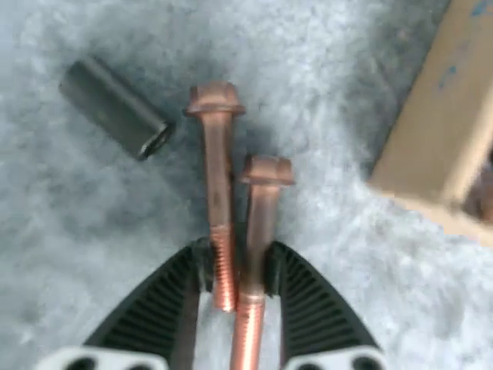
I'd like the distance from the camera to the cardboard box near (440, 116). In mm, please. approximately 97 mm
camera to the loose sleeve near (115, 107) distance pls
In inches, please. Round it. approximately 4 in
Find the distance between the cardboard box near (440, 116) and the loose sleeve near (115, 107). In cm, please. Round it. approximately 10 cm
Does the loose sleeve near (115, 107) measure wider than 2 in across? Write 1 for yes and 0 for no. 0
